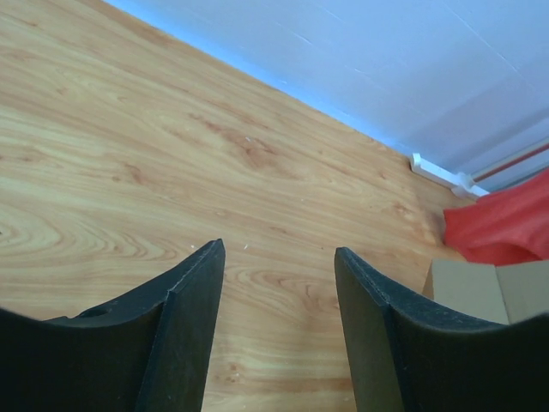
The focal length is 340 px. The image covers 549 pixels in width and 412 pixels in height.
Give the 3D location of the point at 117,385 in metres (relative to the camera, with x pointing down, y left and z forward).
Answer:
(0.032, 0.030, 0.060)

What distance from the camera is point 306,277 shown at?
0.423m

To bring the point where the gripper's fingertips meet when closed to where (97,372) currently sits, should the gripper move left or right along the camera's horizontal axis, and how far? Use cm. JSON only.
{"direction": "left", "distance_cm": 3.0}

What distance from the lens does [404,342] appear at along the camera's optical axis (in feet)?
0.215

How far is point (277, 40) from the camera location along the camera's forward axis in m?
0.507

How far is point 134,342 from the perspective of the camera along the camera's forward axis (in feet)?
0.203

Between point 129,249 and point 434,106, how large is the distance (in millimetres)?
586

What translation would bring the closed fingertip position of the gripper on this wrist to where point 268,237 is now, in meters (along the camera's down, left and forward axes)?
(0.017, 0.013, 0.268)

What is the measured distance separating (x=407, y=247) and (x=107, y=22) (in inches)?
21.79

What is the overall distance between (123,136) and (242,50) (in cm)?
25.3

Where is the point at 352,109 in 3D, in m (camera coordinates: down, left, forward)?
(-0.188, -0.138, 0.631)

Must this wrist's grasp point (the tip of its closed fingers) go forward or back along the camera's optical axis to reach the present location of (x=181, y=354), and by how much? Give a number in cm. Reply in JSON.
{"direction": "back", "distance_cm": 5.9}

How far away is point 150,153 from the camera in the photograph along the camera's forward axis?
1.226ft

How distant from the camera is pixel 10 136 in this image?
30.0 cm

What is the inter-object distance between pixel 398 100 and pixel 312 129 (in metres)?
0.182

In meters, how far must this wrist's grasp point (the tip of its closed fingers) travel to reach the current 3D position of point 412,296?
0.070

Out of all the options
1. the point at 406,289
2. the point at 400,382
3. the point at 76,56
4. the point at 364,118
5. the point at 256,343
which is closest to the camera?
the point at 400,382

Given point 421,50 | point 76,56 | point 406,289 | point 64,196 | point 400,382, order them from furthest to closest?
point 421,50, point 76,56, point 64,196, point 406,289, point 400,382

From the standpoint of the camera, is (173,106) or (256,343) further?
(173,106)

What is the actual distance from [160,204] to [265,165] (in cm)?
16.5

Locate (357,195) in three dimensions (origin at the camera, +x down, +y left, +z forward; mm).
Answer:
(-23, -129, 559)

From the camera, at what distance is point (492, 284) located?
33.7 cm

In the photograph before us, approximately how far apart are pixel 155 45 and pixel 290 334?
0.409 meters

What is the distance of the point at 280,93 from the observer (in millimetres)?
560

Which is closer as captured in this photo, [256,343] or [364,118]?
[256,343]

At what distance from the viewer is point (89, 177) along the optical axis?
324 mm

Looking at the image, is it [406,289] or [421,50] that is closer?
[406,289]
